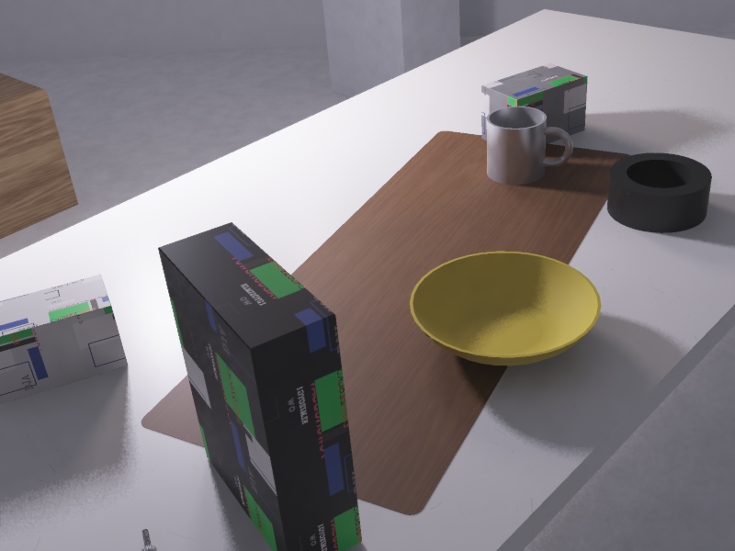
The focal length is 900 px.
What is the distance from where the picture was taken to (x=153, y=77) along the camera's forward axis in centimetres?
380.6

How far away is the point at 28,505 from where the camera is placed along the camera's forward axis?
2.440ft

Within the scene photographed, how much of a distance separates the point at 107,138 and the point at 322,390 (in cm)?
289.4

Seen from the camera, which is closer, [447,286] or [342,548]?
[342,548]

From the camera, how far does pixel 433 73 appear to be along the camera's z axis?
5.042ft

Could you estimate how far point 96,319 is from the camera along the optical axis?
2.813 ft

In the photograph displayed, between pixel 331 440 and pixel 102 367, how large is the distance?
35.9cm

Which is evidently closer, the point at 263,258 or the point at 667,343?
the point at 263,258

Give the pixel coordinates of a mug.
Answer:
(521, 146)

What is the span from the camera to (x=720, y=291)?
0.926m

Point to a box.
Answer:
[539,95]

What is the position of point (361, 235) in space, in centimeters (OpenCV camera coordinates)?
(-0.7, -4.8, 108.2)

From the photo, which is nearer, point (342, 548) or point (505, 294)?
point (342, 548)

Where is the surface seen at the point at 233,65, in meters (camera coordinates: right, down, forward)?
(-0.576, -0.905, 3.857)

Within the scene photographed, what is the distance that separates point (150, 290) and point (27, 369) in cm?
19.3

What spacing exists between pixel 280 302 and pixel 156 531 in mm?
248

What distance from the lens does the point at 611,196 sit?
3.492ft

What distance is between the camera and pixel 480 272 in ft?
3.104

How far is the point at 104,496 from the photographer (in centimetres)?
74.6
